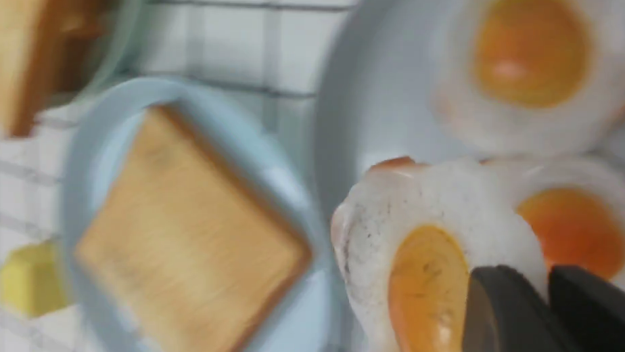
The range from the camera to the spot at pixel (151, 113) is 12 in.
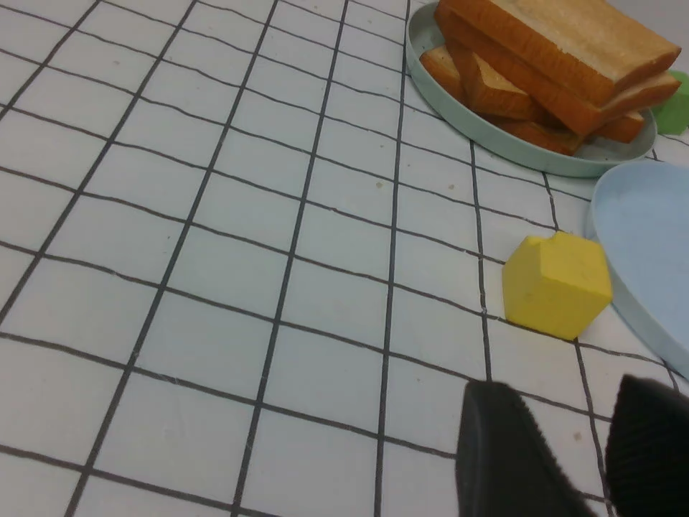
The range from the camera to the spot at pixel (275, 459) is 9 in.
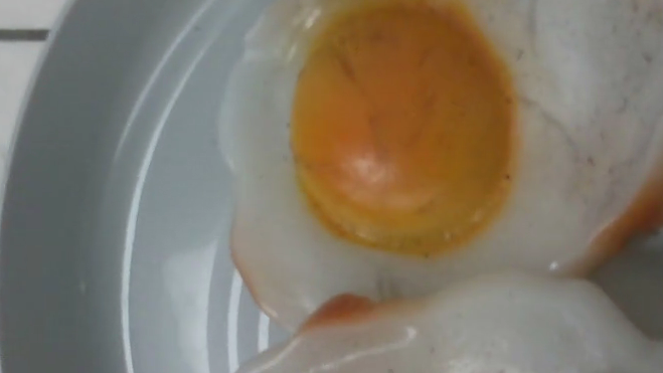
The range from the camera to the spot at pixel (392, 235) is 6 in.
